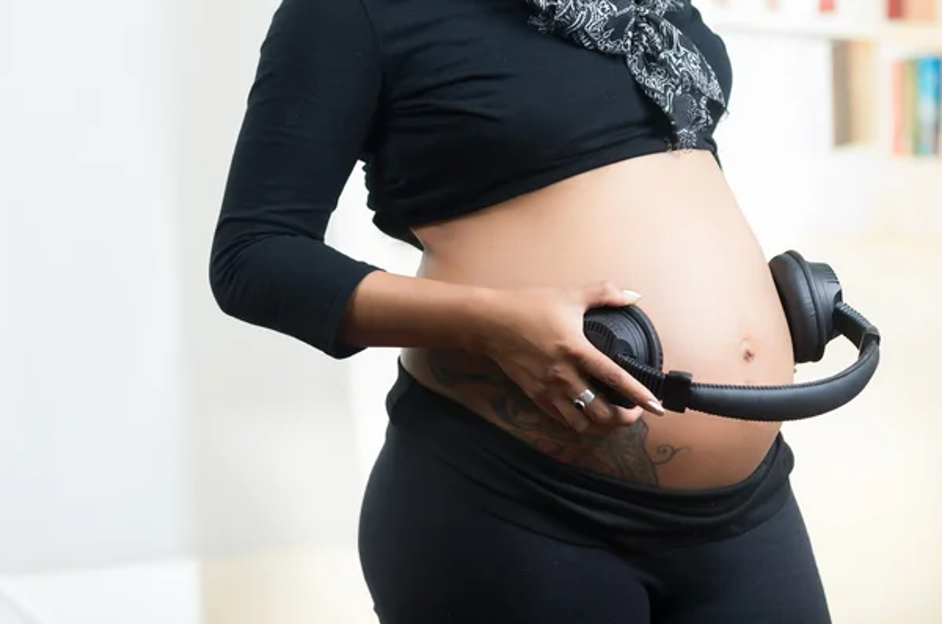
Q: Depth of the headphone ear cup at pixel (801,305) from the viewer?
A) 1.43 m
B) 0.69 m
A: A)
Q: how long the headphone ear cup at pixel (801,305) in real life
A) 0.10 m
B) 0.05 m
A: A)
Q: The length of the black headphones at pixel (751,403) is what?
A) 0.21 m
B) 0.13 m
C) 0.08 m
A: A)
